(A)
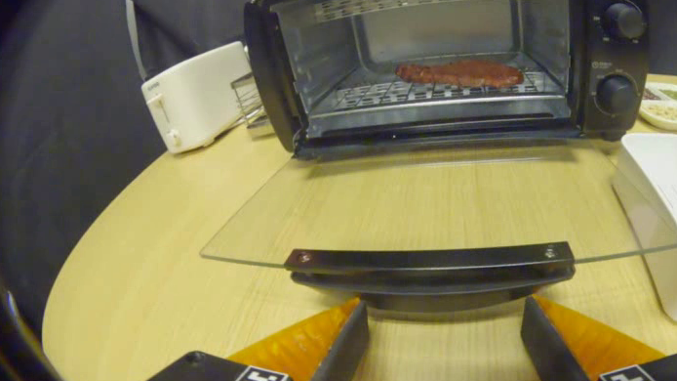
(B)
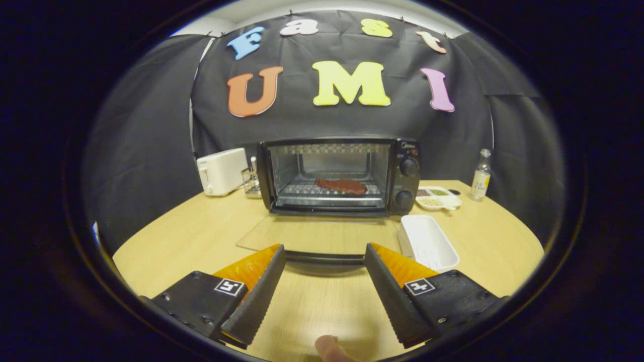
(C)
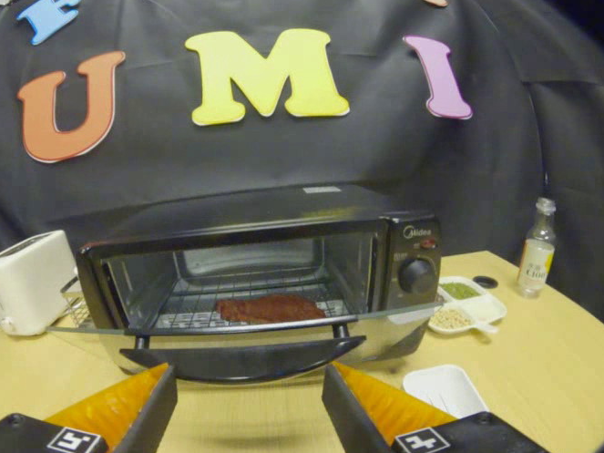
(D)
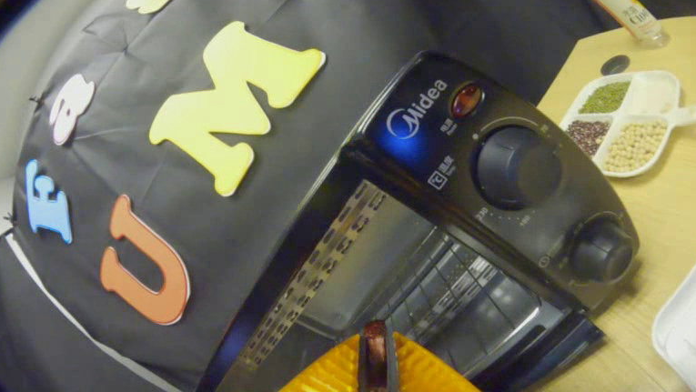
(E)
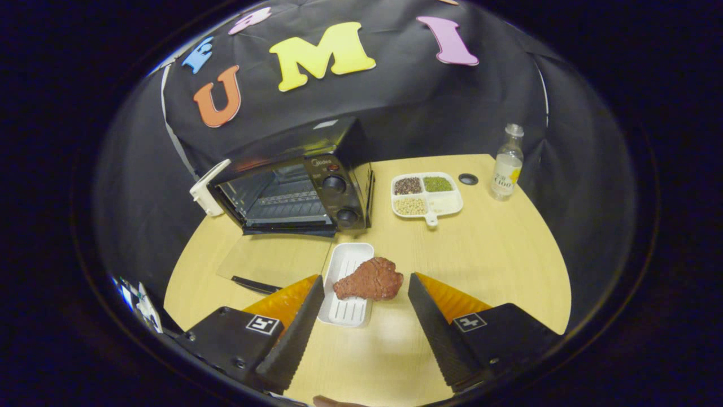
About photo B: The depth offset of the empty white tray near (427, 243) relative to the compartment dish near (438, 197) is -173 millimetres.
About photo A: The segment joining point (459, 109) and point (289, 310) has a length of 232 millimetres.
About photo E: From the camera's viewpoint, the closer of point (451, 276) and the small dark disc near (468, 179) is point (451, 276).
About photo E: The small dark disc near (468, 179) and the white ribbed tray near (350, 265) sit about 391 millimetres from each other.
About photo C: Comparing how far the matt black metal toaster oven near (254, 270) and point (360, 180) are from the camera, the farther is point (360, 180).
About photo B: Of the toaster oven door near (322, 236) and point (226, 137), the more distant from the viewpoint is point (226, 137).
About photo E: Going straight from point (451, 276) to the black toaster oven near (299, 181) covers 468 millimetres.
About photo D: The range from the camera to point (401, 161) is 104 millimetres.
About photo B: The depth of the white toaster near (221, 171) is 470 millimetres.
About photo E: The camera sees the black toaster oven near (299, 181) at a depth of 501 millimetres.
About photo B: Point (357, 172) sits 537 millimetres from the camera.
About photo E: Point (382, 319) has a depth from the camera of 217 millimetres.
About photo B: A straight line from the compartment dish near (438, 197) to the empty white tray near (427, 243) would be 245 millimetres long.
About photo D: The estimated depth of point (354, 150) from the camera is 108 millimetres.
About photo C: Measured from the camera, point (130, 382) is 100 millimetres away.
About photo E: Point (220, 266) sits 340 millimetres from the camera.
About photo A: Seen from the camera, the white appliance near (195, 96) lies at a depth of 458 millimetres.
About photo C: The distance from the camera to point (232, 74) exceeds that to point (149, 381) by 451 millimetres.
